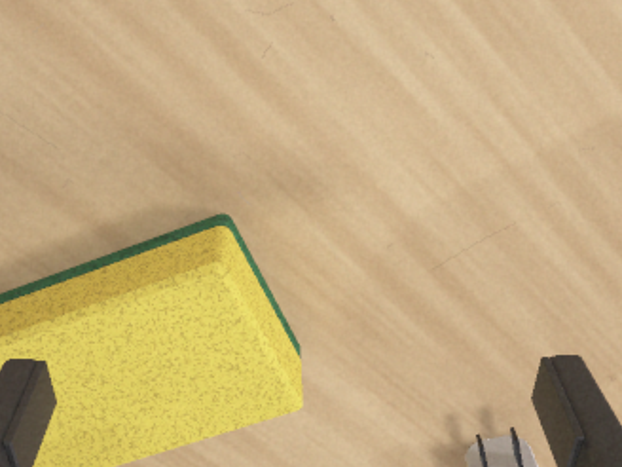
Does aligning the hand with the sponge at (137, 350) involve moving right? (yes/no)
no
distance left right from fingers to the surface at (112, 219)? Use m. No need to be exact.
About 0.06m left, I think.
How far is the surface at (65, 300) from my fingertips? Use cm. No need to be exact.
Something like 9cm.
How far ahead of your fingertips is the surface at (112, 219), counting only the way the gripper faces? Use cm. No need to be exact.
About 7cm, forward only.
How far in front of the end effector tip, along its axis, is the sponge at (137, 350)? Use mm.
The sponge at (137, 350): 43mm.
